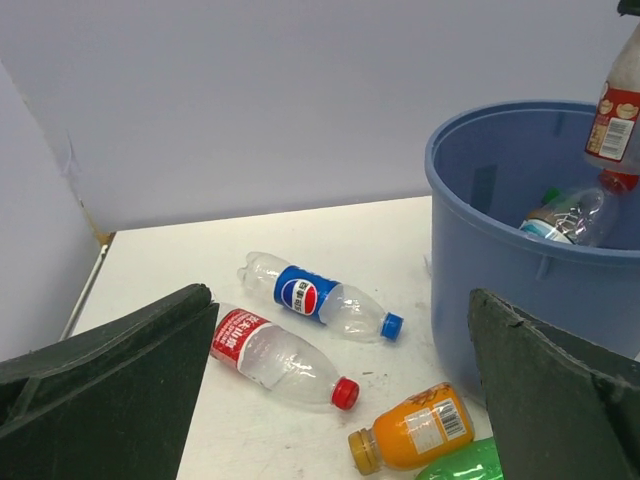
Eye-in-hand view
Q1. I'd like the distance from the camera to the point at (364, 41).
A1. 620 mm

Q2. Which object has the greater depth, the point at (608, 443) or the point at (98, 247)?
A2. the point at (98, 247)

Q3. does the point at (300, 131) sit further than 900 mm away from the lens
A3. nope

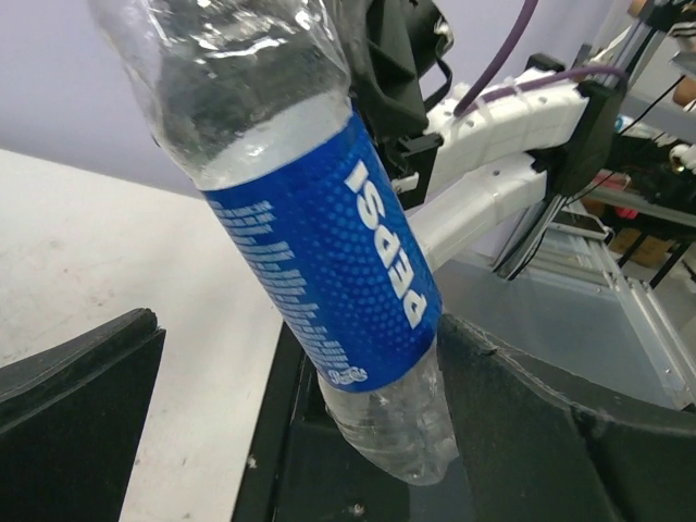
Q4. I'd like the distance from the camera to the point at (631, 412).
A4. 75 mm

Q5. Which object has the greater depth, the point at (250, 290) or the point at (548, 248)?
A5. the point at (548, 248)

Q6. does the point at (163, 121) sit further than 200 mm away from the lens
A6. nope

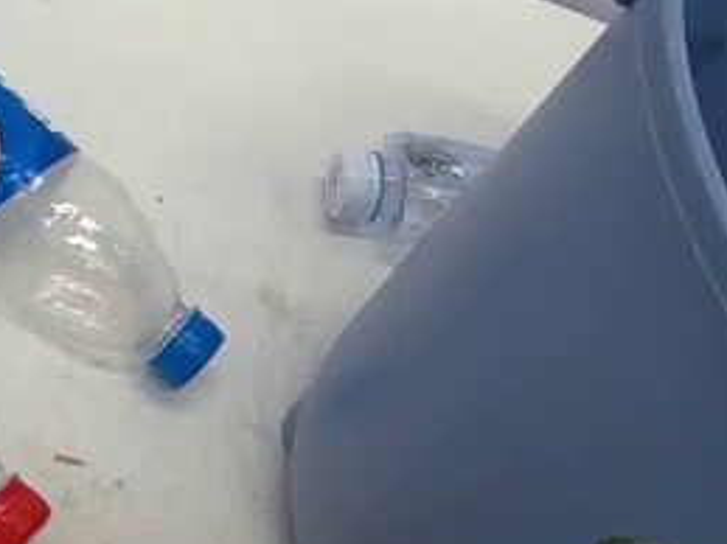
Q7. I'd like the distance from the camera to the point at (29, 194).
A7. 456 mm

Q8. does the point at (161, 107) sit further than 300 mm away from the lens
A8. yep

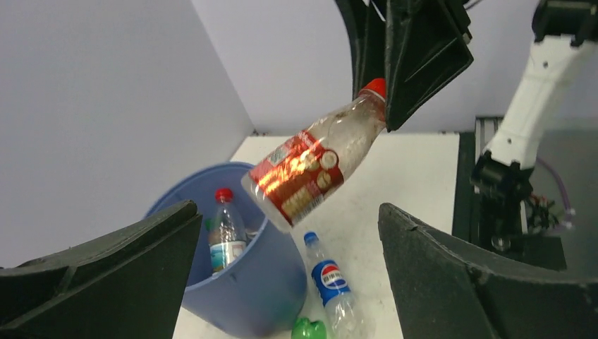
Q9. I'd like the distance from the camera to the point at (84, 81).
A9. 644 mm

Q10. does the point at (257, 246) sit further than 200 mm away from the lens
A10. yep

